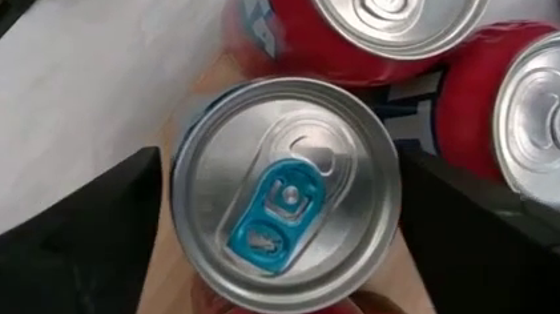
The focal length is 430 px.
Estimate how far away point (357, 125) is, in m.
0.100
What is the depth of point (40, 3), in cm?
25.7
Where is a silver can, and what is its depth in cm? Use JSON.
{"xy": [287, 186], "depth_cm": 9.7}
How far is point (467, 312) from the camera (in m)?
0.077
